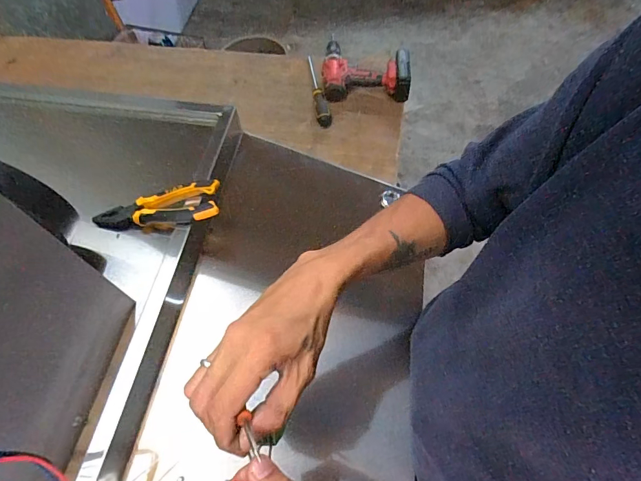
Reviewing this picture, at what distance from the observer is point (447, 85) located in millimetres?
1949

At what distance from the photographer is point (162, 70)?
103.1cm

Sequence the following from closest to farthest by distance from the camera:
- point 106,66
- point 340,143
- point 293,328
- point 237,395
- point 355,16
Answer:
point 237,395 < point 293,328 < point 340,143 < point 106,66 < point 355,16

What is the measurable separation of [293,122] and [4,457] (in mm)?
782

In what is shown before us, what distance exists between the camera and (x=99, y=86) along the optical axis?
0.996m

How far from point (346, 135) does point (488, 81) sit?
1.447 meters

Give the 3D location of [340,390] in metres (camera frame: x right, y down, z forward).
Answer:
(0.034, 0.249, 0.652)

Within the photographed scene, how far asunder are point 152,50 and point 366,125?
0.607m

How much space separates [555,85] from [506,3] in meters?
0.585

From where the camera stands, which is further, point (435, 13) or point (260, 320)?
point (435, 13)

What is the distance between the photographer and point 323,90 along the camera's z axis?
918 mm

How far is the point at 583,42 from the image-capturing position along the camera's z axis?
2.183 m

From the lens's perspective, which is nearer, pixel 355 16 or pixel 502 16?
pixel 502 16

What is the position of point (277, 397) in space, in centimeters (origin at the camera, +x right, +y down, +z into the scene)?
(-3.1, 11.2, 28.1)

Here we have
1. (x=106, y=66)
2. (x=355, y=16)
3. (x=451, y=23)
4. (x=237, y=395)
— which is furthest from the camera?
(x=355, y=16)

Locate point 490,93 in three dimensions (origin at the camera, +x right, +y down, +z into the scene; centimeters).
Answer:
(82.9, -71.6, 191.0)

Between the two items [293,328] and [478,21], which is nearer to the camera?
[293,328]

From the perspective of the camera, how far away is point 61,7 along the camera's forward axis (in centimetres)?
129.4

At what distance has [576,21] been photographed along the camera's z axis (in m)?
2.193

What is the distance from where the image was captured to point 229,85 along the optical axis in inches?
38.32

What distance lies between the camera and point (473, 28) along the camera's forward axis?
214.4 centimetres

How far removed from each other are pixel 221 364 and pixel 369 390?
45.1 cm

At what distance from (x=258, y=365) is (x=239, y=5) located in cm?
257.9
